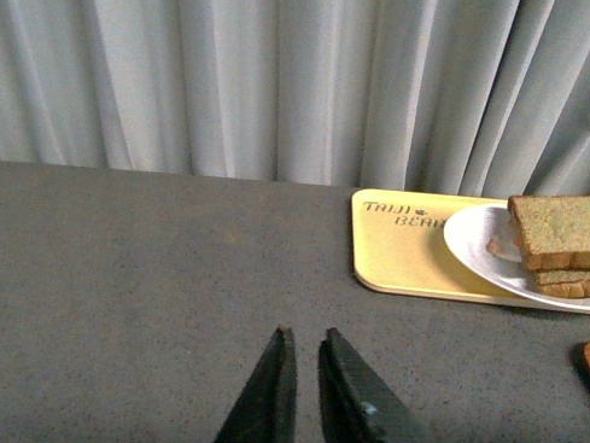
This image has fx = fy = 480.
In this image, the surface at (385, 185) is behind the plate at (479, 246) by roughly 133 mm.
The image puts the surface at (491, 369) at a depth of 420 mm.
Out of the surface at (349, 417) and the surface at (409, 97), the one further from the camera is the surface at (409, 97).
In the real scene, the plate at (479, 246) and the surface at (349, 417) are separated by 543 mm, point to point.
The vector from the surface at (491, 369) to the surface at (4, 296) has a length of 475 mm.
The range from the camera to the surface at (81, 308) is 462 mm.
